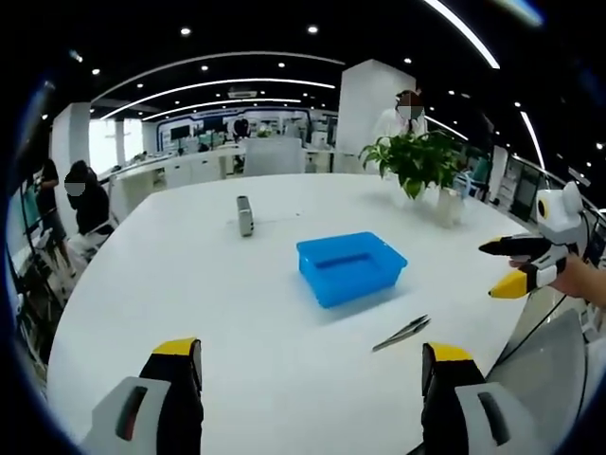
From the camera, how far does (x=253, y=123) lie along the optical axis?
4.305m

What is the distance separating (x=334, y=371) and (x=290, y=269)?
210mm

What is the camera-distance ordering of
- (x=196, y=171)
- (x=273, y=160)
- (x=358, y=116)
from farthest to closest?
(x=358, y=116)
(x=196, y=171)
(x=273, y=160)

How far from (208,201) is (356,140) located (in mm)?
3078

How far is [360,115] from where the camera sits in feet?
9.198

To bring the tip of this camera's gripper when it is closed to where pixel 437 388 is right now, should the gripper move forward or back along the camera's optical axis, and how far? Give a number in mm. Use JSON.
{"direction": "back", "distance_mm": 61}

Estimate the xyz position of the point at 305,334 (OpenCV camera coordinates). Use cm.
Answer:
(-1.1, 12.1, 25.7)

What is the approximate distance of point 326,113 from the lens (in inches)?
179.94

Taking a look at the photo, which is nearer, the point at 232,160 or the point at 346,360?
the point at 346,360

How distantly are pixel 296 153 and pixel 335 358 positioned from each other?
1705 millimetres

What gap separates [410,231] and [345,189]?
422 mm

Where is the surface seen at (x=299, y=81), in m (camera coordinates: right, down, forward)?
(-0.327, -3.887, 3.511)

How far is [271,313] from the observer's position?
0.929 ft

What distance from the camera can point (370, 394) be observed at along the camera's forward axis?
0.593 feet

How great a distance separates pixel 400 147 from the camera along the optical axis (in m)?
0.628

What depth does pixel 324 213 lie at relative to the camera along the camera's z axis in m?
0.616

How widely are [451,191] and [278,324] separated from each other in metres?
0.681

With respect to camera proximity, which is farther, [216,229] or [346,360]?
[216,229]

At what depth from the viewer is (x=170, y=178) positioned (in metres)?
1.937

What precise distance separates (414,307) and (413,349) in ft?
0.285

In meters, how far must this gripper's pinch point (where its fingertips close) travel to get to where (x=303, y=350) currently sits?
0.142

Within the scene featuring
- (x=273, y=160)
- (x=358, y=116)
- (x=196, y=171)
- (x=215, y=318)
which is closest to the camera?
(x=215, y=318)

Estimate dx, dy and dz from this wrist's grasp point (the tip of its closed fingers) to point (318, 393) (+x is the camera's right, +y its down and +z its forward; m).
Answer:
(0.002, 0.110, 0.068)

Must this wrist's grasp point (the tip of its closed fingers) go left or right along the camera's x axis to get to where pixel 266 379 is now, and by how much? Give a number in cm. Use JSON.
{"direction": "left", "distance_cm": 5.9}

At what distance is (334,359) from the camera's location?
0.224m

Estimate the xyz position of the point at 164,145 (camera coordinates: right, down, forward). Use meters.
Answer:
(-4.081, -2.751, 3.800)

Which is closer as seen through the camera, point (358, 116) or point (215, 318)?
point (215, 318)
